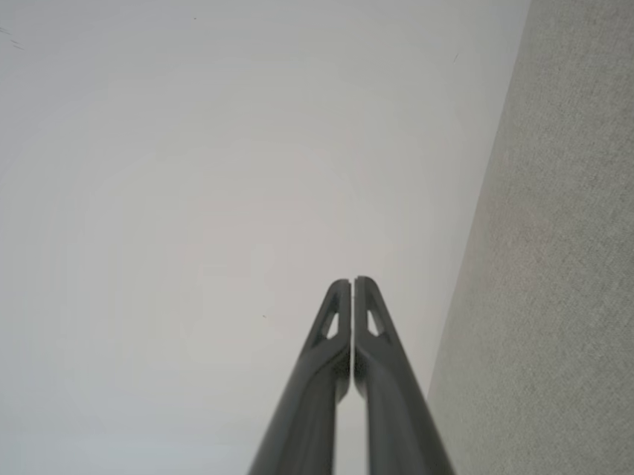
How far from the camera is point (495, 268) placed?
0.33 m

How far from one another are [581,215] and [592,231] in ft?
0.05

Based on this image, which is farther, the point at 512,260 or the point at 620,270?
the point at 512,260

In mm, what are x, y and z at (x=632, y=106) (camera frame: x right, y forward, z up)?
(155, 163, 64)

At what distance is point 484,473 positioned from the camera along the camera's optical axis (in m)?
0.34

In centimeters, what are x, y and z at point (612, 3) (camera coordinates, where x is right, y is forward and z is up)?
(16.0, 17.8, 12.8)

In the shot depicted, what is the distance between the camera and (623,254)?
0.548ft

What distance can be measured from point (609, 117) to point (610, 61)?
0.03m

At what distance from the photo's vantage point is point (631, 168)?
0.16 m

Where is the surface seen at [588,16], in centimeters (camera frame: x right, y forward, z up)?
(16.3, 19.9, 13.3)

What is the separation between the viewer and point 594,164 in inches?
7.50

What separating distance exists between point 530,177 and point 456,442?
0.33m

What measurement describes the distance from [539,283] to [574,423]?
0.09 meters

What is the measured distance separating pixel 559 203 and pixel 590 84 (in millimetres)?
73

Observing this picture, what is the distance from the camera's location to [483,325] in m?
0.35

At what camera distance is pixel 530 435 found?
0.25m

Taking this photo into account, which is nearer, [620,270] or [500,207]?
[620,270]

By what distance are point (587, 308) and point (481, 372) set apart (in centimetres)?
18.2

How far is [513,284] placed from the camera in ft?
0.94

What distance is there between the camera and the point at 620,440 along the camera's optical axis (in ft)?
0.55
